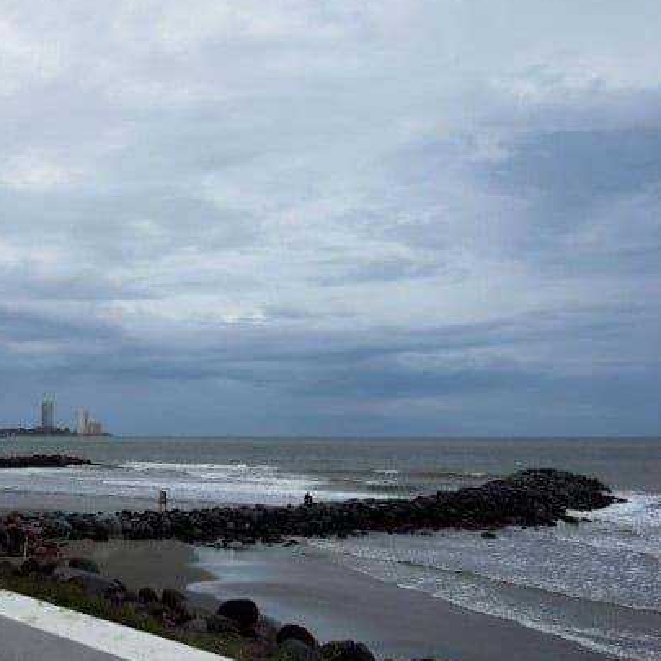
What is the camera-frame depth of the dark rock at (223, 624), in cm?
934.4
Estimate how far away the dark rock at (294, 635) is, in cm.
929.7
